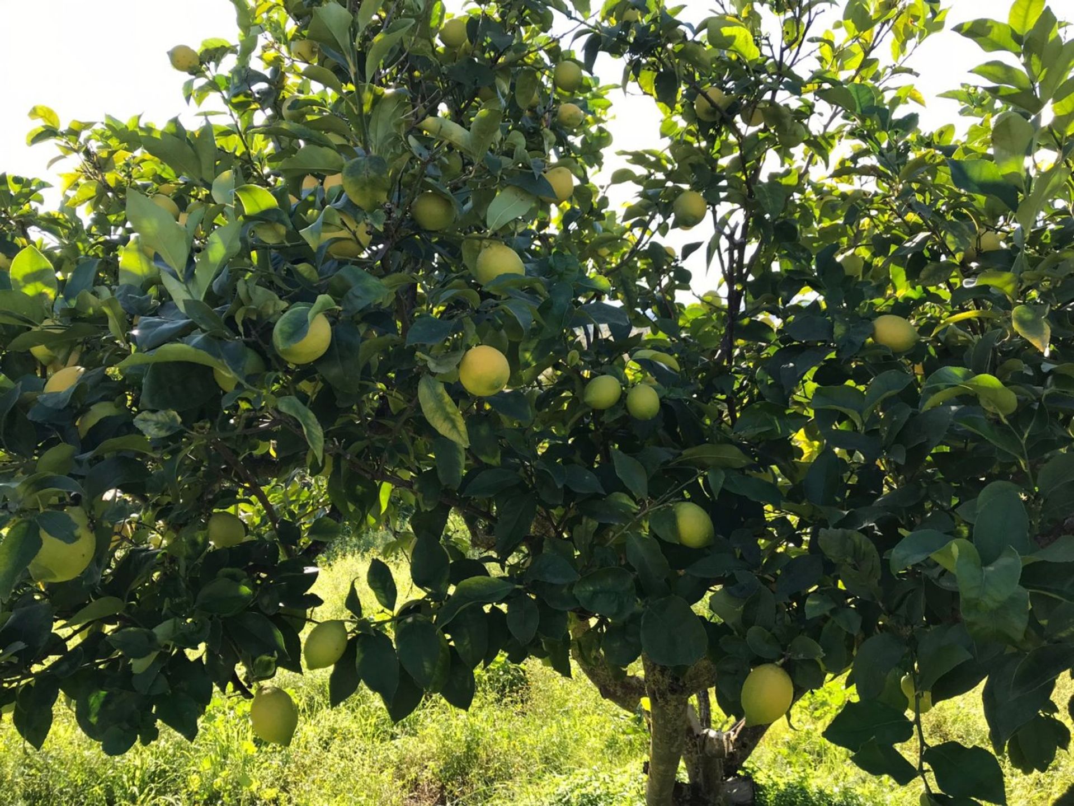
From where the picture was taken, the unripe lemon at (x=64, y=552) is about 1.203 metres away.
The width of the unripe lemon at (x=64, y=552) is 0.063 metres.
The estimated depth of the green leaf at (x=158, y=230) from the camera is 1.077 metres.
